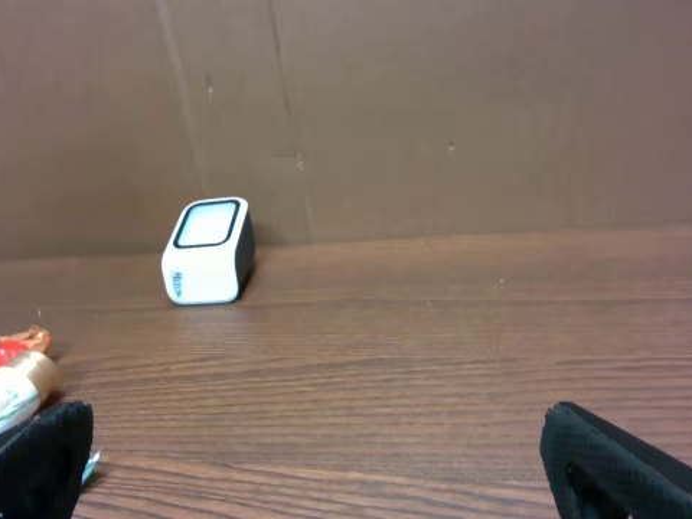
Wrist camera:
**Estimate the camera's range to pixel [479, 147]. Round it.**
roughly 57 cm

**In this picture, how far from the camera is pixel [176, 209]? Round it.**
roughly 68 cm

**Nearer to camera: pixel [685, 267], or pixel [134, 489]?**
pixel [134, 489]

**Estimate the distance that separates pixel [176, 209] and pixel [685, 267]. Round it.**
roughly 63 cm

